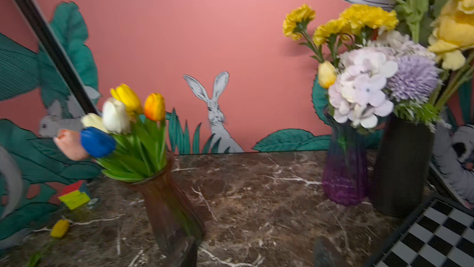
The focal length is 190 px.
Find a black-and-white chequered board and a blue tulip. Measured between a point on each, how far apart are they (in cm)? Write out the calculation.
Black-and-white chequered board: pixel (448, 259), depth: about 30.7 cm
Blue tulip: pixel (98, 142), depth: about 25.6 cm
Difference across the image: about 55.7 cm
Depth difference = 30.7 - 25.6 = 5.1 cm
Total distance = sqrt(difference across the image^2 + depth difference^2) = sqrt(55.7^2 + 5.1^2) = 55.9 cm
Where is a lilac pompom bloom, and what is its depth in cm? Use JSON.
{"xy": [414, 80], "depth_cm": 25.1}
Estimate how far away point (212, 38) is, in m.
0.595
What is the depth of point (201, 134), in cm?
77.2
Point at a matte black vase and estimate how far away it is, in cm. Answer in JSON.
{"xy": [401, 167], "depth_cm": 36.4}
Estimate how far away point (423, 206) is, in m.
0.387
